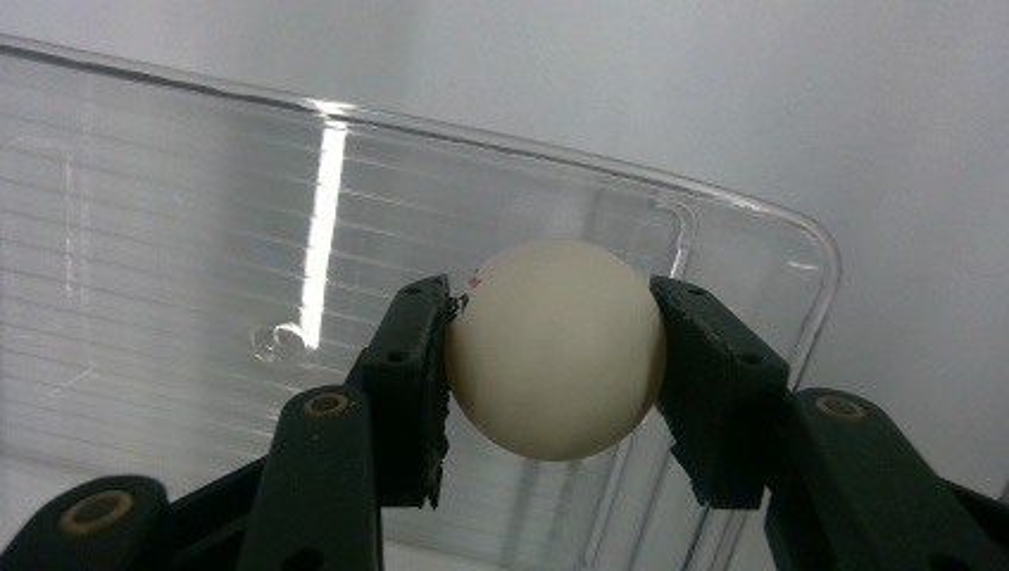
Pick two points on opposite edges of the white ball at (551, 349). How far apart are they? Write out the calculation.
Actual span: about 3.4 cm
Opposite edges: (448, 349), (665, 349)
Apparent span = 665 - 448 = 217 px
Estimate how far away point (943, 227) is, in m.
0.162
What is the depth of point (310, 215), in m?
0.173
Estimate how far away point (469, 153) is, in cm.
16.5
